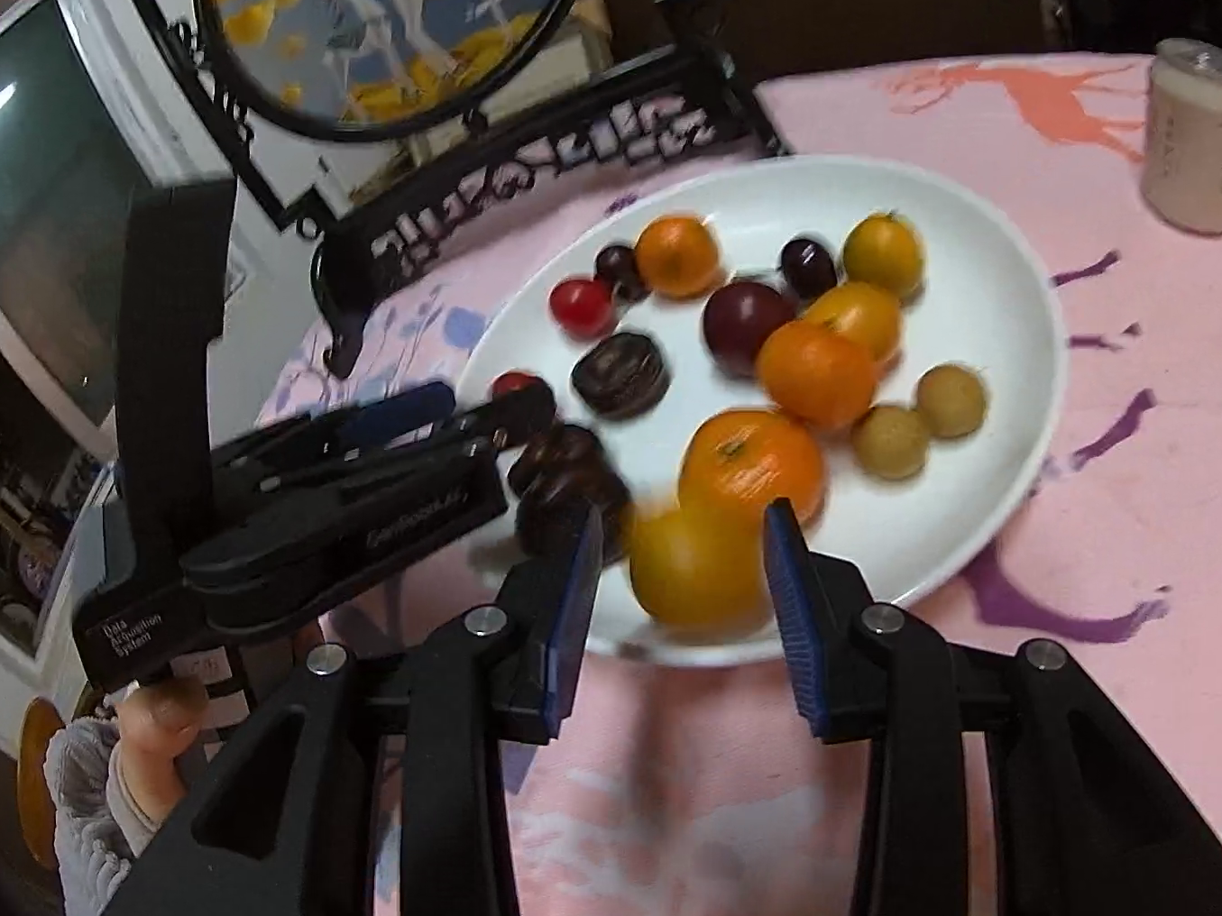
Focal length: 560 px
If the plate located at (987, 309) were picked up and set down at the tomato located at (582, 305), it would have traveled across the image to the left.
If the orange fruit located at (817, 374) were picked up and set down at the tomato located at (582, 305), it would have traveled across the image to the left.
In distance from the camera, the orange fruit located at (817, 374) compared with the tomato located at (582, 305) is closer.
